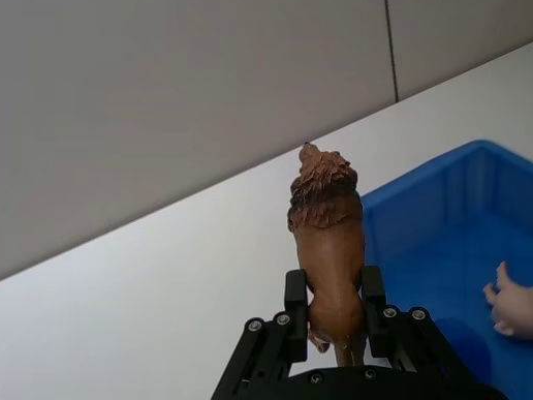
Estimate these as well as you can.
<question>How far does the brown doll extend at its longest?
a) 8.1 centimeters
b) 14.6 centimeters</question>
<answer>a</answer>
<question>How wide is the brown doll where the fingers would close on it?</question>
<answer>2.9 centimeters</answer>
